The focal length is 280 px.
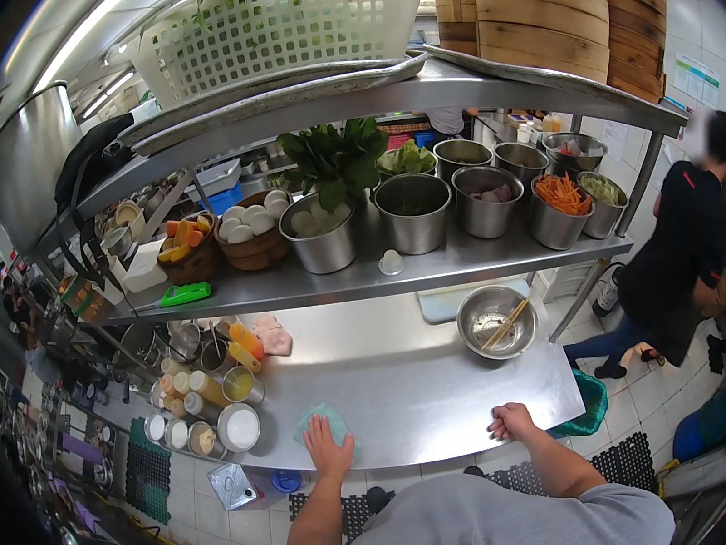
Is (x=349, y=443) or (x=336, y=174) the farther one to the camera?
(x=349, y=443)

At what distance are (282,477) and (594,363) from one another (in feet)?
6.22

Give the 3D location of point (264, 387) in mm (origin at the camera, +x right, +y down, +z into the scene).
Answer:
(-321, 369, 803)

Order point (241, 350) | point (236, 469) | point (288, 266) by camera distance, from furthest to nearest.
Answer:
point (236, 469), point (241, 350), point (288, 266)

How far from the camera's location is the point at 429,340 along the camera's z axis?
2.779 ft

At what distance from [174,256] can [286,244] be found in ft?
0.76

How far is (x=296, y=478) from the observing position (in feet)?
3.52

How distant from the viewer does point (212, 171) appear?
2373mm

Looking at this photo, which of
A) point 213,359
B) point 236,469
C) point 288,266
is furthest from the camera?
point 236,469

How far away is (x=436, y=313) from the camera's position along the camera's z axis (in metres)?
0.87

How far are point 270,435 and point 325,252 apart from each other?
0.63 m

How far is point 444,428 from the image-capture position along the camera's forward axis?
653 millimetres

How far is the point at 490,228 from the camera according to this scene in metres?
0.44

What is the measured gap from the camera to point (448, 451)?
2.005 feet

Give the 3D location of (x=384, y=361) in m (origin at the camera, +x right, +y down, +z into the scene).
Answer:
(0.063, 0.275, 0.833)

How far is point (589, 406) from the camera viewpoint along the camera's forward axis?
0.84 m

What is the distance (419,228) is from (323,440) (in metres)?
0.59

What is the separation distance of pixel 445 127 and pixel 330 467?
2405 millimetres

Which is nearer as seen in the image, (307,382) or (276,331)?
(307,382)

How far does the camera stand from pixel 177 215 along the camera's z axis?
9.245 feet

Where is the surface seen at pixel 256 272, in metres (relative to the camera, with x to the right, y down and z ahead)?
(-0.202, 0.000, 0.502)

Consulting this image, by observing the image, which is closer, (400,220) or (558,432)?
(400,220)

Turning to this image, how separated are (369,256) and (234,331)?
0.56 meters
